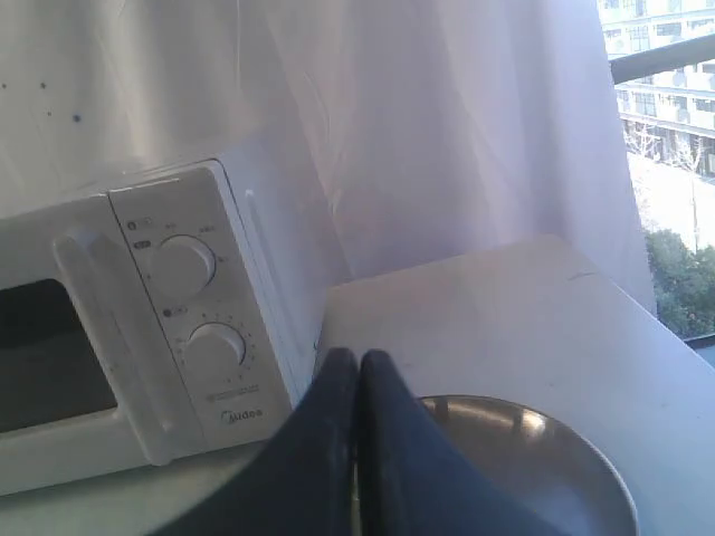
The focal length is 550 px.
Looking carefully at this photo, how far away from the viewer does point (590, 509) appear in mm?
300

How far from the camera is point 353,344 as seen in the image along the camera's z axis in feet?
1.88

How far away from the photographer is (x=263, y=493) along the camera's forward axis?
6.6 centimetres

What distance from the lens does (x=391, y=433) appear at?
8.3 cm

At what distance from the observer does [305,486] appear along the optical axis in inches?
2.68

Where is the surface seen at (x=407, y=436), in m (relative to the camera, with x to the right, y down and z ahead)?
(0.008, 0.028, 0.083)

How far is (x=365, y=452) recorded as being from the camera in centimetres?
8.9

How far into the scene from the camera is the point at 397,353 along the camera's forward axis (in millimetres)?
534

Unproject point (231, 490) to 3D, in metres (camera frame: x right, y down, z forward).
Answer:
(-0.015, 0.029, 0.067)

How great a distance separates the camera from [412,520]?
2.41 inches
